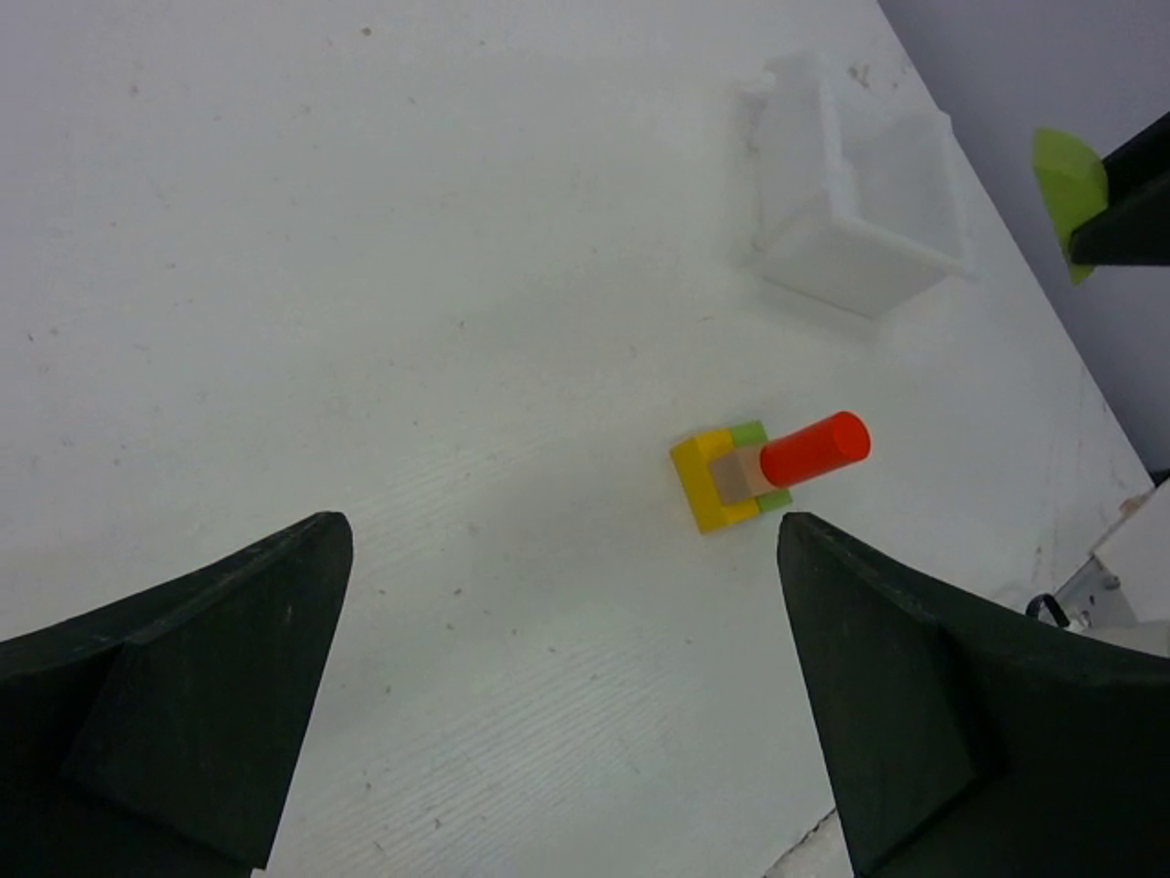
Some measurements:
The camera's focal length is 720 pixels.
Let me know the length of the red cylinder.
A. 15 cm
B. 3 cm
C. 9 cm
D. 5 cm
D. 5 cm
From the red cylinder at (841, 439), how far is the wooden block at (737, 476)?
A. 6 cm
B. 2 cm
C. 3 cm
A. 6 cm
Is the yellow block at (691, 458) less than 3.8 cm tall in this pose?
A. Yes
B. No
A. Yes
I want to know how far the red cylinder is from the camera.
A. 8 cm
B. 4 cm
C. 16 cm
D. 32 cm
D. 32 cm
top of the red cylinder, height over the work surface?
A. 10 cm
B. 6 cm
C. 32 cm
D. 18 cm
A. 10 cm
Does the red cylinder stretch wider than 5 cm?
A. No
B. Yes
A. No
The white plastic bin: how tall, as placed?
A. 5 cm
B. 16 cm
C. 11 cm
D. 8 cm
D. 8 cm
